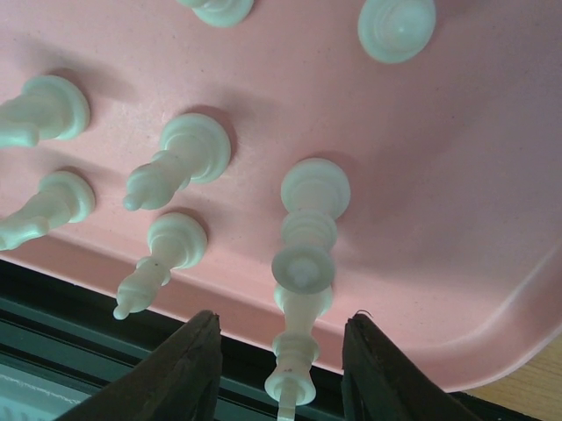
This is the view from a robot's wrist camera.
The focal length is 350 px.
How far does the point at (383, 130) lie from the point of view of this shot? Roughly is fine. Its depth is about 9 cm.
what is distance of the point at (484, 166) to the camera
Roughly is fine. I'd say 9 cm.
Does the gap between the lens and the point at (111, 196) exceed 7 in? No.
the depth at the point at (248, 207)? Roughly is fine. The depth is 11 cm.
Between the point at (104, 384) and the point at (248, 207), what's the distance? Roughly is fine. About 15 cm apart.
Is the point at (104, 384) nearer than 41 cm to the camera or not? Yes.
